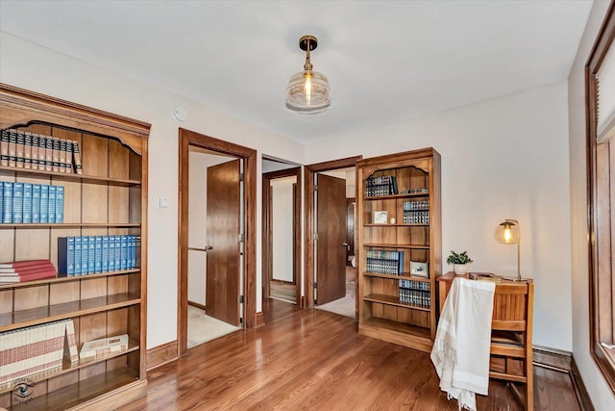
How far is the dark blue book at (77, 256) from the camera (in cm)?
196.1
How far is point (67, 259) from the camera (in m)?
1.94
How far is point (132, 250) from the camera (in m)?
2.21
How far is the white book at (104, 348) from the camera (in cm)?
206.6
